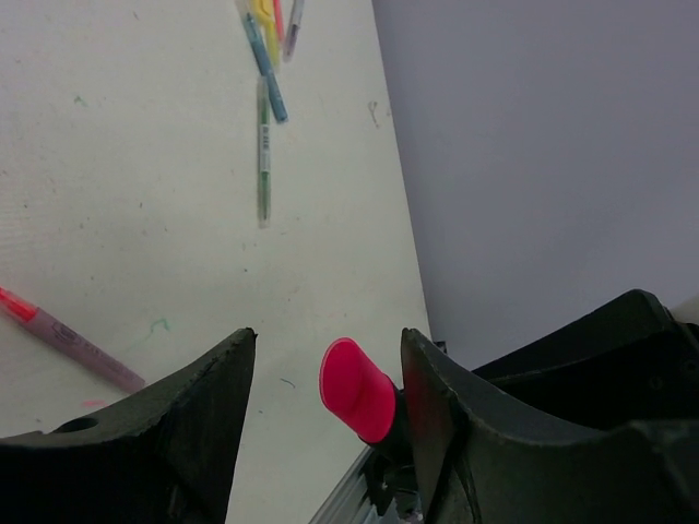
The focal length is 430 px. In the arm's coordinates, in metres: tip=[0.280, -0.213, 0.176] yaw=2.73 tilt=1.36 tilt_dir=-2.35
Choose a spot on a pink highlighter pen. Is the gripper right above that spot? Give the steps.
Pink highlighter pen: at (47, 328)
Spot straight below the gripper: (68, 356)
Gap right in the picture ≈ -0.014 m
Gap up in the picture ≈ 0.012 m
Picture right, in the arm's axes = (cos(yaw), sin(yaw)) = (cos(2.73), sin(2.73)) = (-0.916, 0.400)
Picture up, in the arm's axes = (-sin(yaw), cos(yaw)) = (-0.400, -0.916)
Move = gap right × picture right + gap up × picture up = -0.014 × (-0.916, 0.400) + 0.012 × (-0.400, -0.916) = (0.008, -0.017) m
Target = tip + move = (0.280, -0.213) + (0.008, -0.017) = (0.288, -0.230) m
Length of the move = √(0.008² + (-0.017)²) = 0.019 m
Lined up (within 0.02 m)? 0.019 < 0.02, so yes
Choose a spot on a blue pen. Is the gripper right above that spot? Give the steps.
Blue pen: at (248, 21)
Spot straight below the gripper: (68, 356)
Gap right in the picture ≈ 0.101 m
Gap up in the picture ≈ 0.326 m
Picture right, in the arm's axes = (cos(yaw), sin(yaw)) = (cos(2.73), sin(2.73)) = (-0.916, 0.400)
Picture up, in the arm's axes = (-sin(yaw), cos(yaw)) = (-0.400, -0.916)
Move = gap right × picture right + gap up × picture up = 0.101 × (-0.916, 0.400) + 0.326 × (-0.400, -0.916) = (-0.223, -0.258) m
Target = tip + move = (0.280, -0.213) + (-0.223, -0.258) = (0.057, -0.471) m
Length of the move = √((-0.223)² + (-0.258)²) = 0.341 m
Lined up (within 0.02 m)? 0.341 ≥ 0.02, so no
